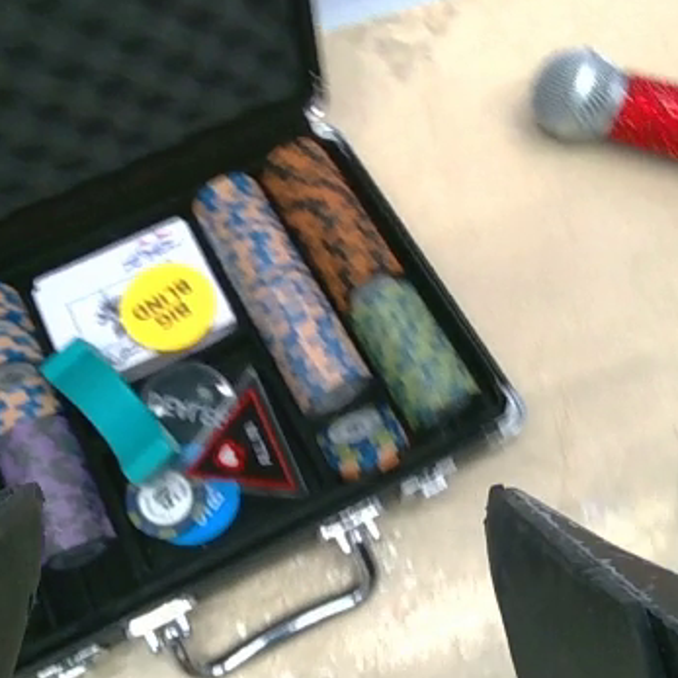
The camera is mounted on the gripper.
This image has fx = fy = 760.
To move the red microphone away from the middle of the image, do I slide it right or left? right
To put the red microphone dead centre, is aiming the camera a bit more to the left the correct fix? no
